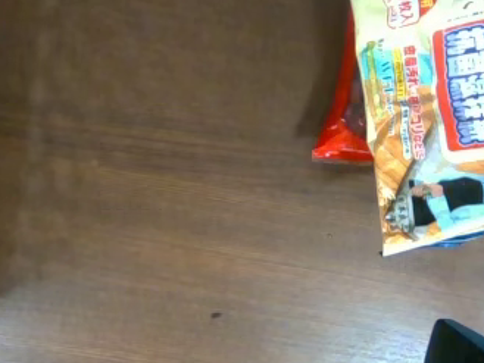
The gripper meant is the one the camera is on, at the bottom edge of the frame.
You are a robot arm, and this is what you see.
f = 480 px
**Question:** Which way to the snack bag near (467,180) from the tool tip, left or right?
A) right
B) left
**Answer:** A

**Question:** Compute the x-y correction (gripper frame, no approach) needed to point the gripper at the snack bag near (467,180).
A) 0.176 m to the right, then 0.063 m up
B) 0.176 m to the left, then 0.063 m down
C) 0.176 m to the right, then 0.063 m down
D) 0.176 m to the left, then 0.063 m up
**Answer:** C

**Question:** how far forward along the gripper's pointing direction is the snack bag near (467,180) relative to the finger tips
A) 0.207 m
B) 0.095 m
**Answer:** A

